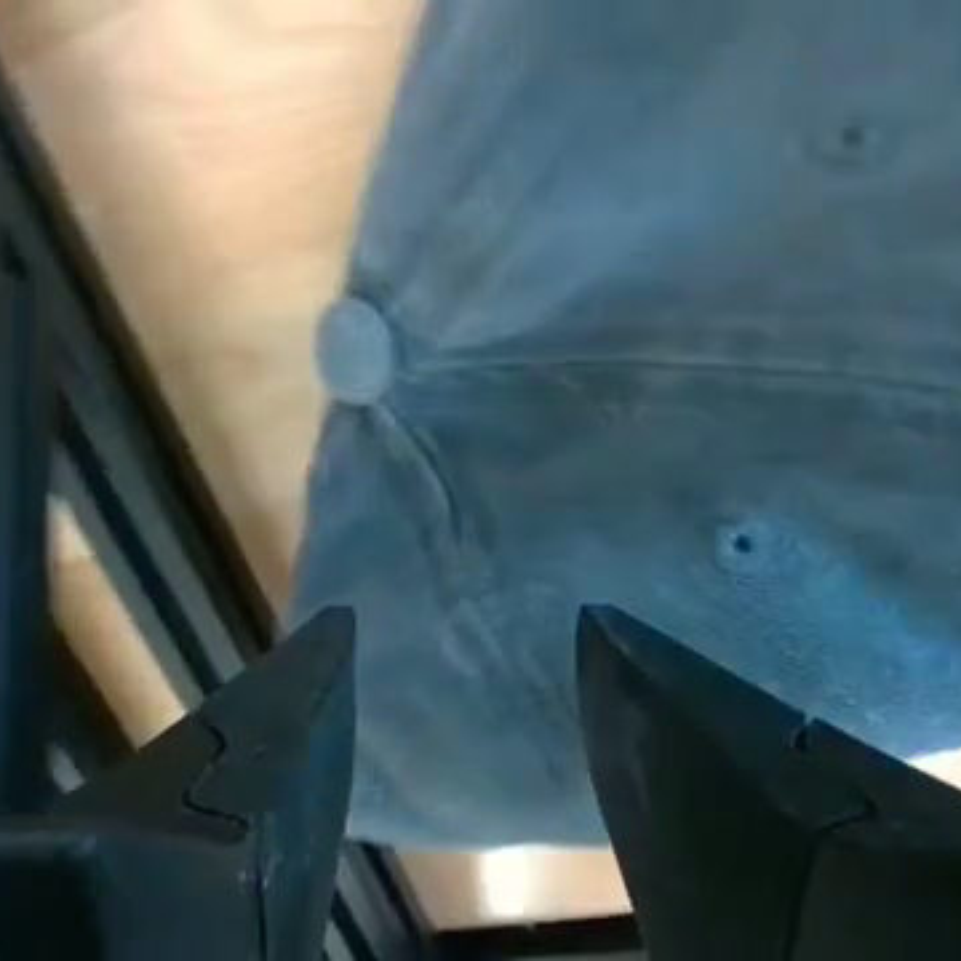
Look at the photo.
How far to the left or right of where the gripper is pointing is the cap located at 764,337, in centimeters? right 4.5
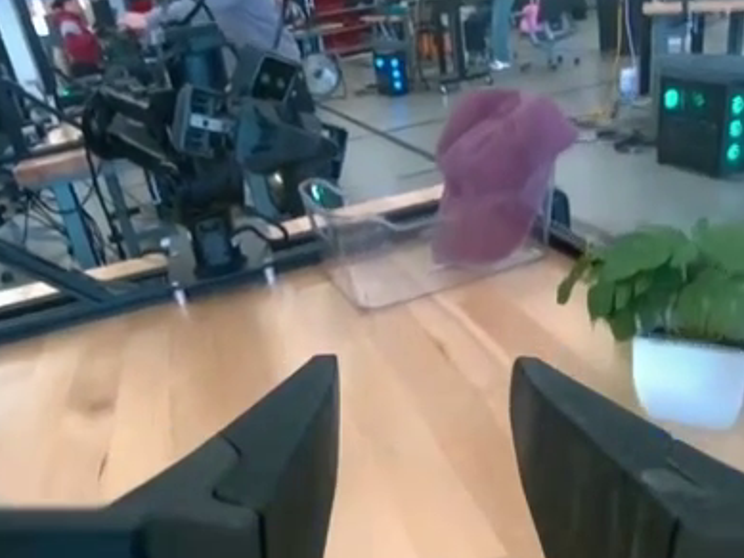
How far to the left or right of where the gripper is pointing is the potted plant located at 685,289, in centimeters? right 16.9
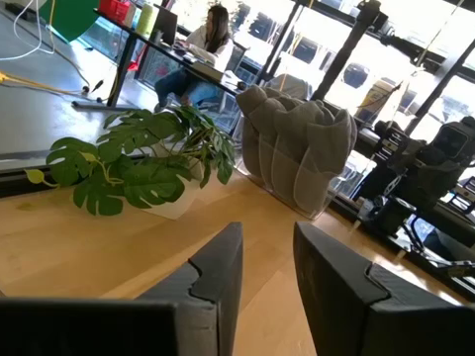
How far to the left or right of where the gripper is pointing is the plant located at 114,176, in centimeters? left 13.3
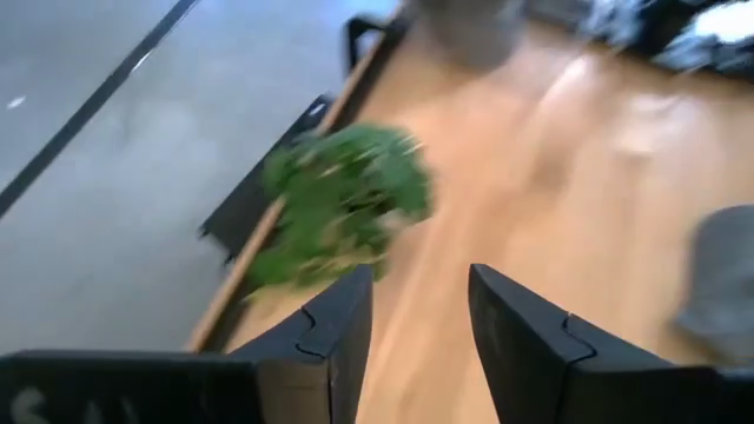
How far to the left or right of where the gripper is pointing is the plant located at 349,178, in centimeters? left 4.0
